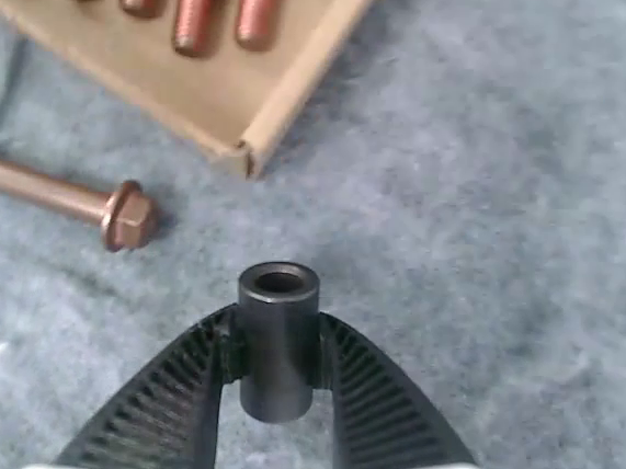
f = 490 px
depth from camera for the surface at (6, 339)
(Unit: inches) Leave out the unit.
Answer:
5.6
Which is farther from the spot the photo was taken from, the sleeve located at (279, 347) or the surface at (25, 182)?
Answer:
surface at (25, 182)
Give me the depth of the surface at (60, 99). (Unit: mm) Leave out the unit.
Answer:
154
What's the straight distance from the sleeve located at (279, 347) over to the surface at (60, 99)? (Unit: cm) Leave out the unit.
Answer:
10.7
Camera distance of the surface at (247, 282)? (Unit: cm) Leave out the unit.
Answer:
11.3
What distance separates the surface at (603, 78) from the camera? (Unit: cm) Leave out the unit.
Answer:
17.6
